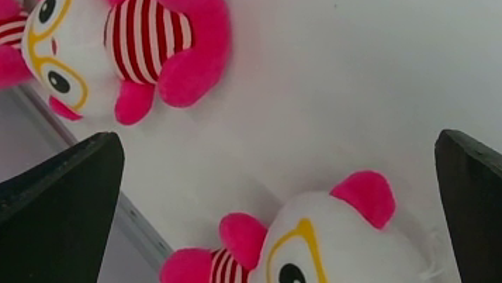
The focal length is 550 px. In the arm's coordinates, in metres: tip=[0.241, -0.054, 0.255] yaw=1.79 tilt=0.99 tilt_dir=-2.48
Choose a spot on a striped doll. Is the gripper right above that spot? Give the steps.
Striped doll: pixel (107, 42)
Spot straight below the gripper: (489, 99)
Gap right in the picture ~ -0.263 m
Gap up in the picture ~ 0.041 m
Picture right, in the arm's axes = (cos(yaw), sin(yaw)) = (cos(1.79), sin(1.79)) = (-0.217, 0.976)
Picture up, in the arm's axes = (-sin(yaw), cos(yaw)) = (-0.976, -0.217)
Move = gap right * picture right + gap up * picture up = -0.263 * (-0.217, 0.976) + 0.041 * (-0.976, -0.217) = (0.017, -0.266) m
Target = tip + move = (0.241, -0.054) + (0.017, -0.266) = (0.258, -0.320) m
Length of the move = sqrt(0.017**2 + (-0.266)**2) = 0.267 m
Lined up (within 0.02 m)? 0.267 >= 0.02, so no
